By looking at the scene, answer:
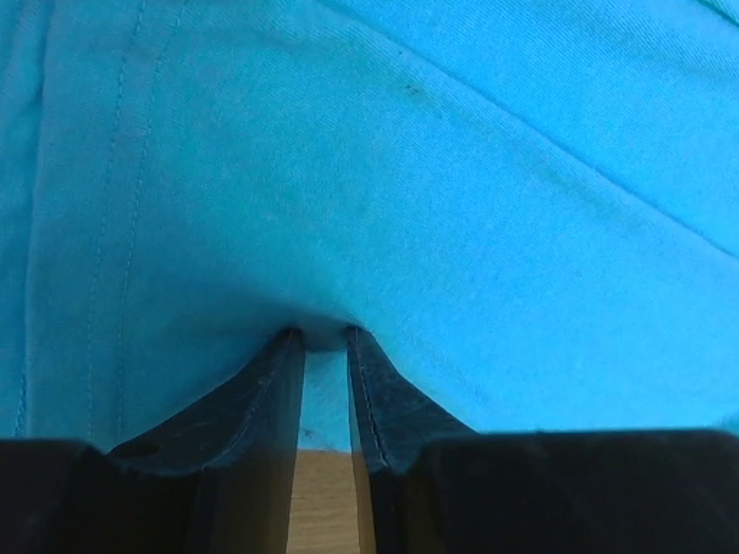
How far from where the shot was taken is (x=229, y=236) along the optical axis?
12.8 centimetres

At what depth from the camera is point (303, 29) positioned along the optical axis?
0.371 feet

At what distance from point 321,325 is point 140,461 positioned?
0.285 feet

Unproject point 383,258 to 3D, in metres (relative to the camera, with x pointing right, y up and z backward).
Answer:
(0.004, 0.005, -0.149)

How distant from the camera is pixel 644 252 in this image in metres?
0.188

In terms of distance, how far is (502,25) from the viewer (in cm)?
13.2

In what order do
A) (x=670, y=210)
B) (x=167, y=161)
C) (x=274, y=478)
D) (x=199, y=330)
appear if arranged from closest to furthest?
1. (x=274, y=478)
2. (x=167, y=161)
3. (x=199, y=330)
4. (x=670, y=210)

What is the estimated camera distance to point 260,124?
0.392 ft

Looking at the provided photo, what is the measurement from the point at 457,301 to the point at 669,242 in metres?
0.080

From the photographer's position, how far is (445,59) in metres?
0.131

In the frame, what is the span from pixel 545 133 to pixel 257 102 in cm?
7.8

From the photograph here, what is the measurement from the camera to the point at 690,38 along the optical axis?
0.502 feet

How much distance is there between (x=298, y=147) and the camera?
0.125 metres

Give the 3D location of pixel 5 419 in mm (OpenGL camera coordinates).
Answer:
(-85, -33, -126)

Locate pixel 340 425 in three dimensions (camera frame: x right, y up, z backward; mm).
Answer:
(-9, -45, -171)

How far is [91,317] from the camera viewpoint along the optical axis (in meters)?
0.124

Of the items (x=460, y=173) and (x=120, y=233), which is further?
(x=460, y=173)

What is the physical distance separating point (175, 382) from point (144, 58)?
0.078 m

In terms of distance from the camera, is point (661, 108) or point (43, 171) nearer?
point (43, 171)

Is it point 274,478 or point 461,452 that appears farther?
point 274,478

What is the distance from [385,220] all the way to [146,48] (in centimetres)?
6.7

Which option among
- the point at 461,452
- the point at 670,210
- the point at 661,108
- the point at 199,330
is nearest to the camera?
the point at 461,452
